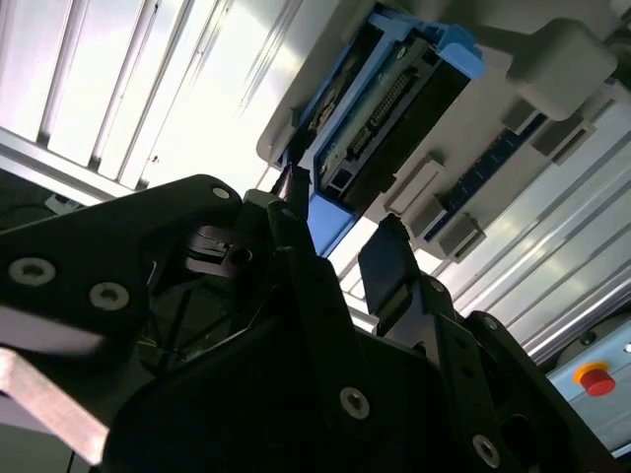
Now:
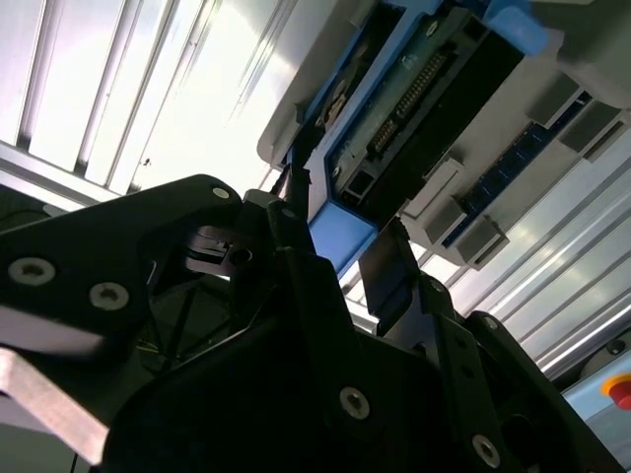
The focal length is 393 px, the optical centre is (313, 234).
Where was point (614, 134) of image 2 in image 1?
[578, 140]
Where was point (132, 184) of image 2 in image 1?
[141, 179]
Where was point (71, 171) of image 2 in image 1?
[85, 166]
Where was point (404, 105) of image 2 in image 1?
[377, 116]
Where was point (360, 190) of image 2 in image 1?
[341, 184]
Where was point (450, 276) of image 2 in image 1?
[434, 269]
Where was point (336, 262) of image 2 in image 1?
[321, 245]
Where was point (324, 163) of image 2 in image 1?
[313, 161]
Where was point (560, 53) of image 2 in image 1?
[508, 74]
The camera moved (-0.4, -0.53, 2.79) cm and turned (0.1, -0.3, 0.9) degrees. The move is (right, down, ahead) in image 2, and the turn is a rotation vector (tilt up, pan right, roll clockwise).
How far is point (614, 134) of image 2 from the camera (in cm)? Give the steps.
Same point in image 1: (578, 140)
Lens distortion: small
Corrected for the turn = (578, 140) rotated by (-0.1, 0.3, -0.9) degrees = (579, 136)
Disparity in x = 579 − 614 = -35 px
Pixels from centre = 579 − 313 = 266 px
Depth = (focal length × move right − pixels from centre × move ahead) / disparity = (393 × (-0.4) − 266 × 2.79) / (-35) = (-157.2 − 742.14) / (-35) = -899.34 / (-35) = 25.7 cm
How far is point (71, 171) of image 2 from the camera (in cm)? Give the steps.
Same point in image 1: (85, 166)
Lens distortion: small
Corrected for the turn = (85, 166) rotated by (-0.1, 0.3, -0.9) degrees = (87, 170)
Disparity in x = 87 − 71 = 16 px
Pixels from centre = 87 − 313 = -226 px
Depth = (focal length × move right − pixels from centre × move ahead) / disparity = (393 × (-0.4) − (-226) × 2.79) / 16 = (-157.2 − (-630.54)) / 16 = 473.34 / 16 = 29.6 cm
